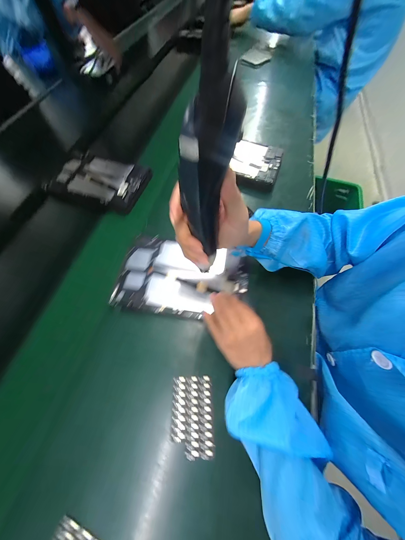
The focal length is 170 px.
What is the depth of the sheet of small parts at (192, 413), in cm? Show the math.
Edges: (189, 376), (193, 461)
Actual size ≈ 13.2 cm
Size in pixels = √((193 − 189)² + (461 − 376)²) = 85 px
Distance = focal length × actual size ÷ size in pixels = 170 × 13.2 ÷ 85 = 26.4 cm
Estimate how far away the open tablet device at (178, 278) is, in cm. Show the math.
Edges: (122, 270), (247, 291)
Actual size ≈ 24.5 cm
Size in pixels = √((247 − 122)² + (291 − 270)²) = 127 px
Distance = focal length × actual size ÷ size in pixels = 170 × 24.5 ÷ 127 = 32.8 cm
